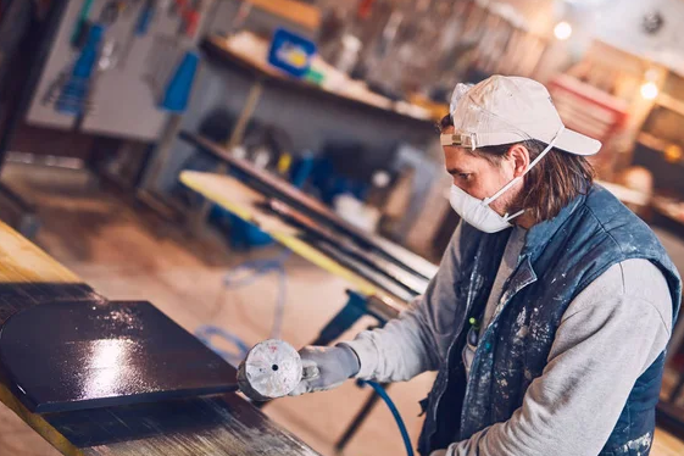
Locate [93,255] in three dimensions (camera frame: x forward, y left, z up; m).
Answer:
(3.86, 1.29, -0.14)

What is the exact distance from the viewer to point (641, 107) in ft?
26.0

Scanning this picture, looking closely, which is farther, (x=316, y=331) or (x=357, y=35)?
(x=357, y=35)

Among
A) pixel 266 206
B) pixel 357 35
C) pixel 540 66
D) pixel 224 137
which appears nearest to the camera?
pixel 266 206

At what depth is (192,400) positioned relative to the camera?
5.19 ft

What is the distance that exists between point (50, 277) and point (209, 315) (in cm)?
208

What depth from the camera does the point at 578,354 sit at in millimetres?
1426

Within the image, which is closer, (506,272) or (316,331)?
(506,272)

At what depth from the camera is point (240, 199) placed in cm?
350

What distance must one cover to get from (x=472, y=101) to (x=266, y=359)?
71 centimetres

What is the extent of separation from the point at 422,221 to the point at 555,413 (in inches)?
195

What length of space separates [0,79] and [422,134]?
14.5ft

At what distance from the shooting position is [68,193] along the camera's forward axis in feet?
14.9

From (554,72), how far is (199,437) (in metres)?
8.55

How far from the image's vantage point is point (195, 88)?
16.5 ft

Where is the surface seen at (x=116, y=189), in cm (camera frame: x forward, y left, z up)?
(495, 150, 25)

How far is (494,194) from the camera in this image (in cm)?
167

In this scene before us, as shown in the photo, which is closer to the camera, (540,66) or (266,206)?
(266,206)

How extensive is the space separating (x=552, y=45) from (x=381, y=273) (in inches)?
260

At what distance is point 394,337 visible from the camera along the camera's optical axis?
76.6 inches

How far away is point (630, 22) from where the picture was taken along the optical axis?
8.82 metres

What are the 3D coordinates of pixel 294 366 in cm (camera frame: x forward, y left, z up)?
(160, 10, -30)

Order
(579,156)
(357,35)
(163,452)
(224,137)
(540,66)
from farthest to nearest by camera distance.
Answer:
(540,66) → (357,35) → (224,137) → (579,156) → (163,452)
